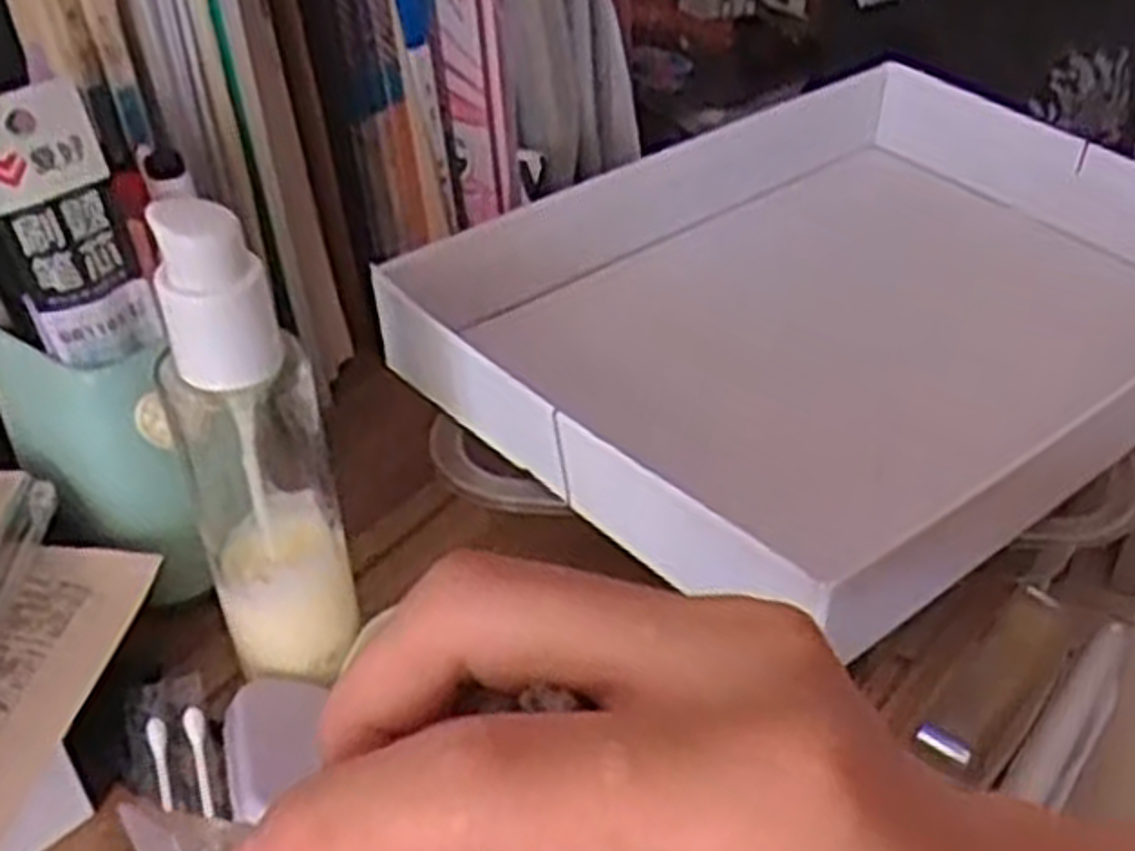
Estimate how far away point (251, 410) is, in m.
0.360
